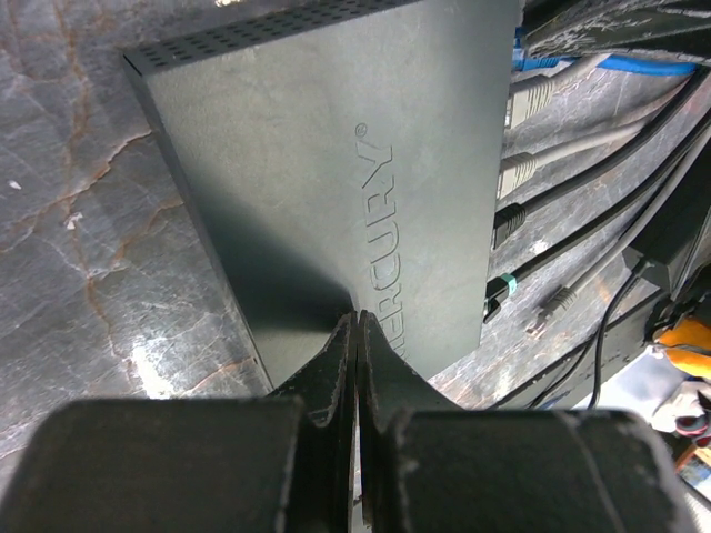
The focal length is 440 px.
the point at (583, 234) depth (from camera): 24.4cm
depth reading for the point at (26, 130): 9.5cm
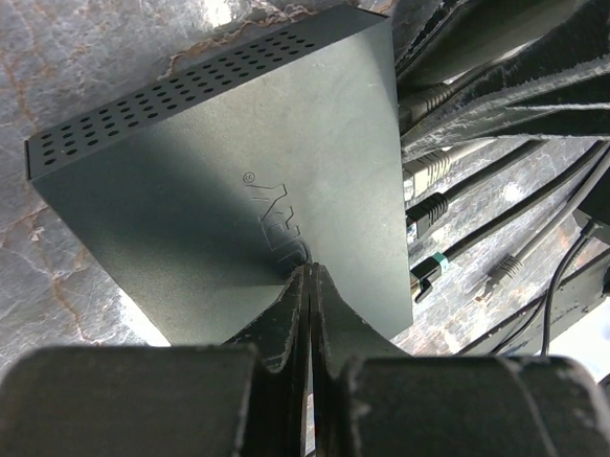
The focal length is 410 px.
the point at (157, 176) depth (from camera): 10.2cm
depth reading for the point at (390, 229): 16.3cm
